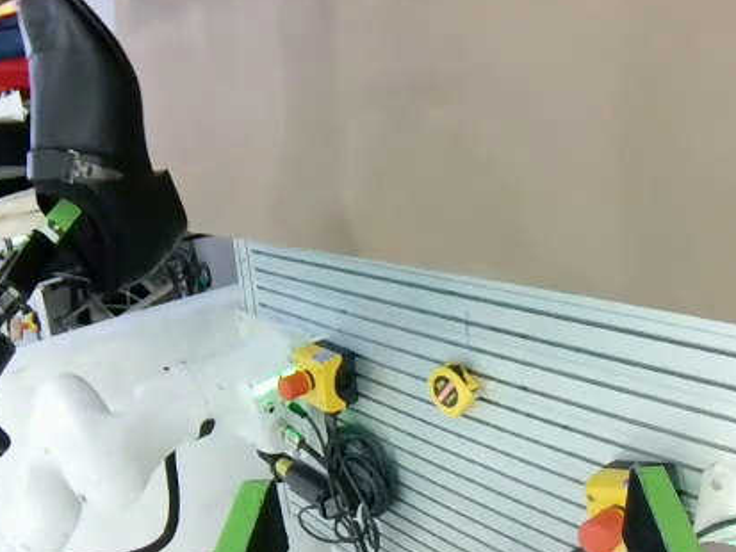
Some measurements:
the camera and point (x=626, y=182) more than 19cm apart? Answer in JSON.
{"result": true}
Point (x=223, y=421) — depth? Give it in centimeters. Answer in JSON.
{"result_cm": 94.4}
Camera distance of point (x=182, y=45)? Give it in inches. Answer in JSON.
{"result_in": 31.1}
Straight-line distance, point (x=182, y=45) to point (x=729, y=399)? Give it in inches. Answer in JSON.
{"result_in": 29.6}
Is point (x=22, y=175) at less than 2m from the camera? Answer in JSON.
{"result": true}
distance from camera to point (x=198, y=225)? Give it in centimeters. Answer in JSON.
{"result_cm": 86.6}
